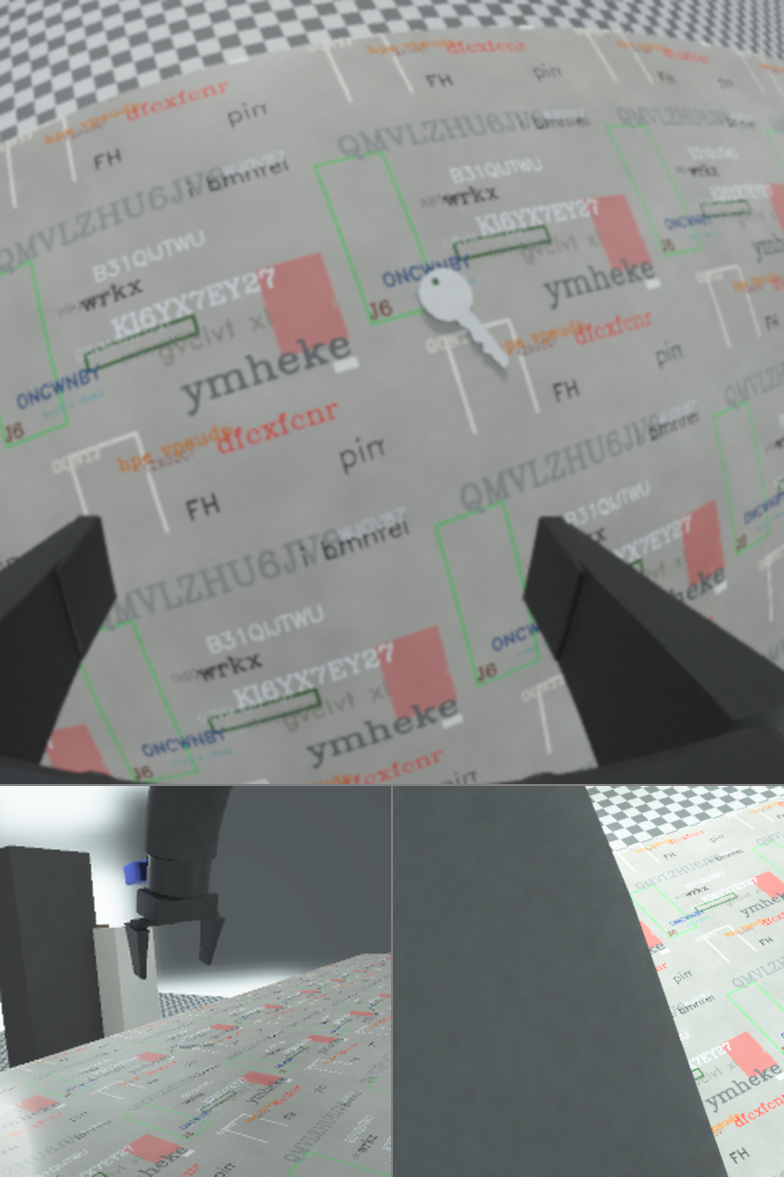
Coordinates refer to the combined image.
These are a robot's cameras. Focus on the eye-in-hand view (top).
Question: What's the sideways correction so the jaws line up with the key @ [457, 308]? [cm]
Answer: 6.2 centimetres right to line up with the key @ [457, 308].

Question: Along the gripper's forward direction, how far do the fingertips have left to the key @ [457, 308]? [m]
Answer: 0.153 metres from the fingertips.

